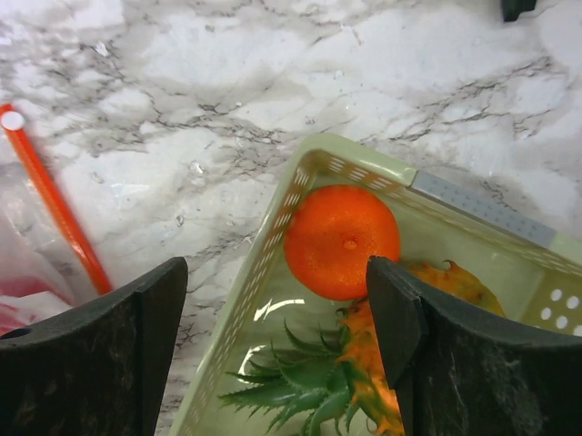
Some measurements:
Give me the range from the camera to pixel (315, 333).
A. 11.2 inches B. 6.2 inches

A

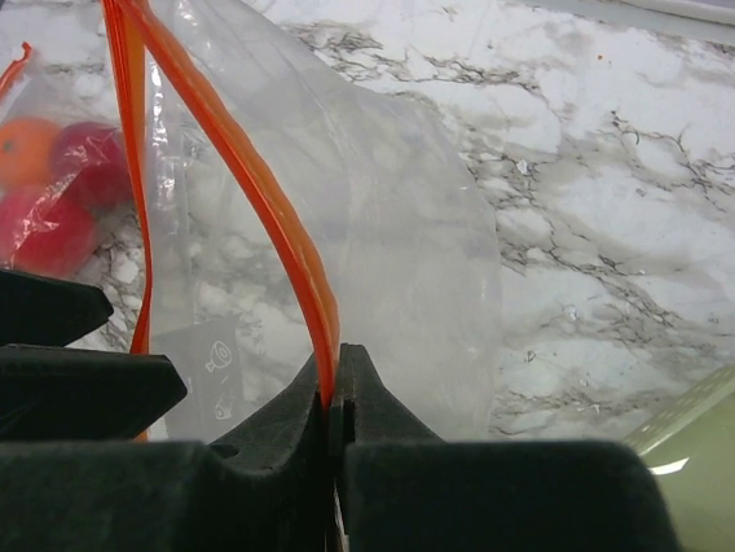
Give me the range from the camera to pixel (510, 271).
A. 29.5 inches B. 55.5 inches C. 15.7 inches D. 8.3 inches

C

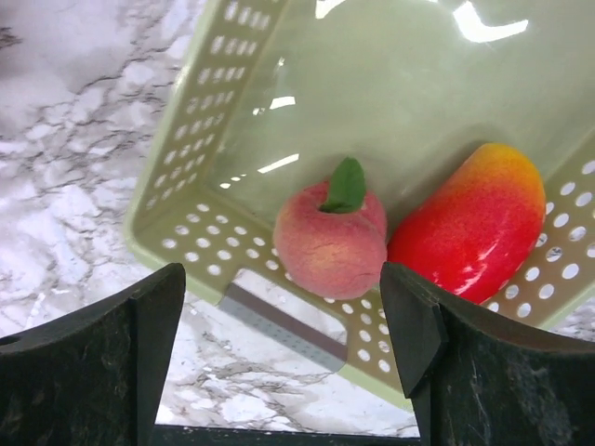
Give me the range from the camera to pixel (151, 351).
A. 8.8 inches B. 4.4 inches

B

